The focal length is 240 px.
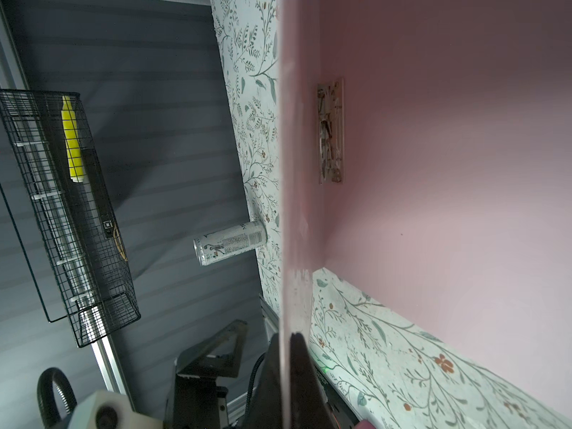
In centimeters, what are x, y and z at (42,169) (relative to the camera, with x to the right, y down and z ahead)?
(-44.8, -7.8, 44.7)

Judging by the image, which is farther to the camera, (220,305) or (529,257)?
(220,305)

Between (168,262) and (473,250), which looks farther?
(168,262)

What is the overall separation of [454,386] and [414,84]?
231 millimetres

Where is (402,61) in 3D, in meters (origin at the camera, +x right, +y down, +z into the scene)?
(0.086, -0.106, 0.174)

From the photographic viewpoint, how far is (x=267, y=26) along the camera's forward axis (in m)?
0.333

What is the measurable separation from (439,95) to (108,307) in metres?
0.665

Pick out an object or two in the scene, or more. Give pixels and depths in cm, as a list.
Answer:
- pink sheet [479, 186]: 15.0 cm
- silver metal clip [330, 129]: 26.3 cm

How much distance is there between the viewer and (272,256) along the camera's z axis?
529 millimetres

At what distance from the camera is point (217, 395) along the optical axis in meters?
0.264

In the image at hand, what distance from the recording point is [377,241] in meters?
0.241

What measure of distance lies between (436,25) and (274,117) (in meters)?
0.259

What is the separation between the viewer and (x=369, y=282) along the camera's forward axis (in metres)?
0.268

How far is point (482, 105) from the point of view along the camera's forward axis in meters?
0.138

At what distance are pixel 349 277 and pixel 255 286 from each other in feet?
1.507

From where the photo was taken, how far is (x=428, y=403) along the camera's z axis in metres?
0.233

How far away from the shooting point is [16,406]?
0.485 meters
